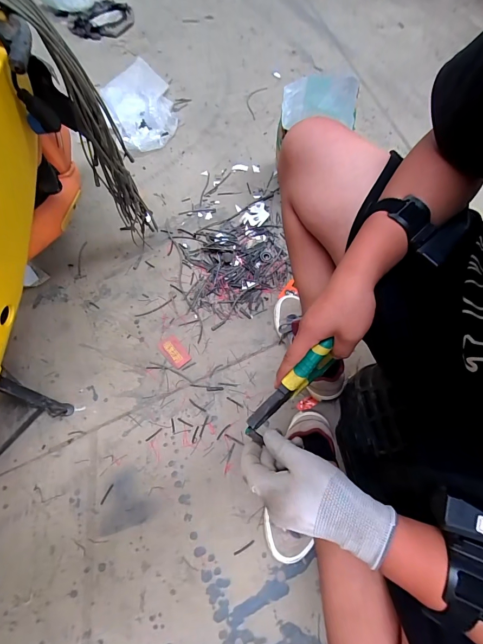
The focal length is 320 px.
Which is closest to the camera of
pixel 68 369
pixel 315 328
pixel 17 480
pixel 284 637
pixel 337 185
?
pixel 315 328

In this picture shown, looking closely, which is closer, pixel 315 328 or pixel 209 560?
pixel 315 328

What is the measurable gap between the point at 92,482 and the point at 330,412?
20.72 inches

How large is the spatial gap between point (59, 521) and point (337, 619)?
544mm

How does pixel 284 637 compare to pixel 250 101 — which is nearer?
pixel 284 637

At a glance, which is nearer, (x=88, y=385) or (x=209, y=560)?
(x=209, y=560)

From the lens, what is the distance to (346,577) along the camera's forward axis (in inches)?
15.19

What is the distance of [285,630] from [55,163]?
3.433ft

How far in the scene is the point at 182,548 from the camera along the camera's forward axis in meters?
0.61

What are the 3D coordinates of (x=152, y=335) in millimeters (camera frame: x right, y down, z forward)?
(-223, 34, 803)

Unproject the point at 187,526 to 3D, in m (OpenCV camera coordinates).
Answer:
(-0.106, 0.400, 0.625)

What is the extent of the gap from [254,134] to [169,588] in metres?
1.28

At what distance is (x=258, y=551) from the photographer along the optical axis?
60.7 cm

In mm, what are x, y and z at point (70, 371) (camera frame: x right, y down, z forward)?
(-413, 118, 772)

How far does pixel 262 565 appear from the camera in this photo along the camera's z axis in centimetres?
59.7

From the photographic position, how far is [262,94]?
1.23m

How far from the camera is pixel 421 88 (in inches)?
47.55

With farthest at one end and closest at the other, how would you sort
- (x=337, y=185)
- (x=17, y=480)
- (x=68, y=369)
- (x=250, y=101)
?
(x=250, y=101) > (x=68, y=369) > (x=17, y=480) > (x=337, y=185)

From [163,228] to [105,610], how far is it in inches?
34.71

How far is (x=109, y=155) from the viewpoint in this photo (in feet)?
1.97

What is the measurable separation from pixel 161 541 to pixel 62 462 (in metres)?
0.27

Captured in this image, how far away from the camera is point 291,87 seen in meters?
0.82

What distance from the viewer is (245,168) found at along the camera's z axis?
1046 mm
